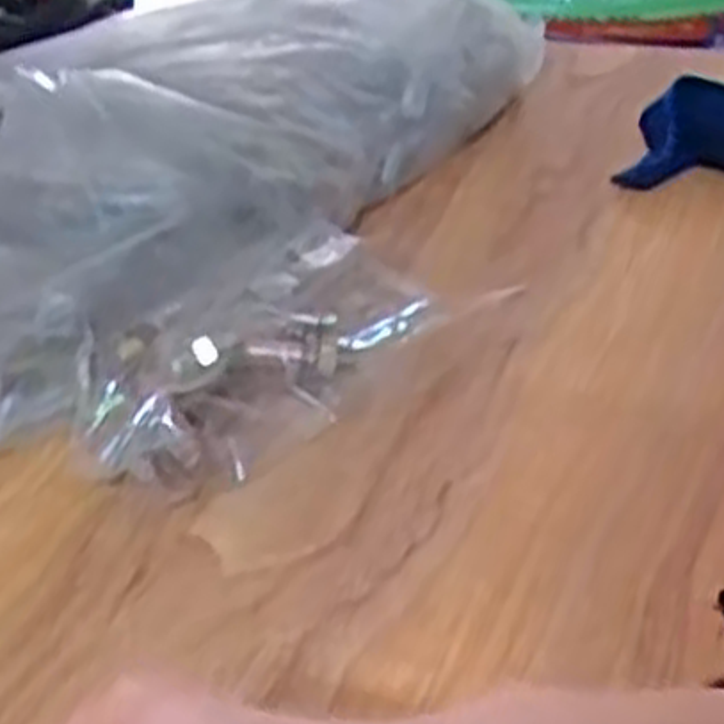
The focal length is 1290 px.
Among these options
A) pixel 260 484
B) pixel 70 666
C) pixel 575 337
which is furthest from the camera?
pixel 575 337

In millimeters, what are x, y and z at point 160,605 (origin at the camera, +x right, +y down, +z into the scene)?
(-64, 77, 426)

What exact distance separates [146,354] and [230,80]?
0.546ft

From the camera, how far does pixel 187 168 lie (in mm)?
535

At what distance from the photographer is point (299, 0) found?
26.35 inches

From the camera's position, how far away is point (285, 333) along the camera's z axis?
1.658 feet

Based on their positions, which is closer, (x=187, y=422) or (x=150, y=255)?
(x=187, y=422)

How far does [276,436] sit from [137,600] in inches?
3.19

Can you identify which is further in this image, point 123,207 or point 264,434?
point 123,207

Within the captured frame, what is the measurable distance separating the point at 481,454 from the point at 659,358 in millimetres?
90

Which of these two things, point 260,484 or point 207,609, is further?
point 260,484

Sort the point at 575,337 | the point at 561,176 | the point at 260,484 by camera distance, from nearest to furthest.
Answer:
the point at 260,484
the point at 575,337
the point at 561,176

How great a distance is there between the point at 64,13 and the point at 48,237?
347 mm

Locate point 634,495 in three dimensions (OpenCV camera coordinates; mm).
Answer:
(92, 45, 442)

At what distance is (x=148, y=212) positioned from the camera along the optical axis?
52.6 cm

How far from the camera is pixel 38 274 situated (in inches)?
20.60

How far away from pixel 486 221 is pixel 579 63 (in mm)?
210

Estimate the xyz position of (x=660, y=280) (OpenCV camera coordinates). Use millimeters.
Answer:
(128, -35, 548)

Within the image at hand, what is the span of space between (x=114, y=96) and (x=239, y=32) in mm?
114

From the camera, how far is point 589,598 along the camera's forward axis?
406 mm

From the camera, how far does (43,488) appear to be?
1.578 ft

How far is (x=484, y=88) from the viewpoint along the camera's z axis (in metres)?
0.682

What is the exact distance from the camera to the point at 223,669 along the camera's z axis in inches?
15.92
